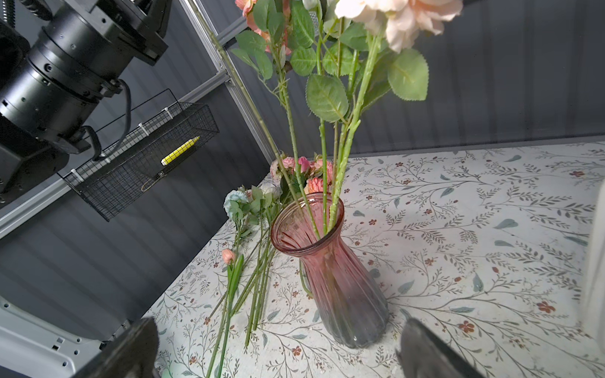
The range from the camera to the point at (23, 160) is 19.3 cm.
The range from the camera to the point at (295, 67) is 31.5 cm.
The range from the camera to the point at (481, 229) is 45.2 cm.
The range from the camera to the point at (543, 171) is 48.7 cm.
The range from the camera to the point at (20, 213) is 50.8 cm.
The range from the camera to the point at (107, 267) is 64.6 cm.
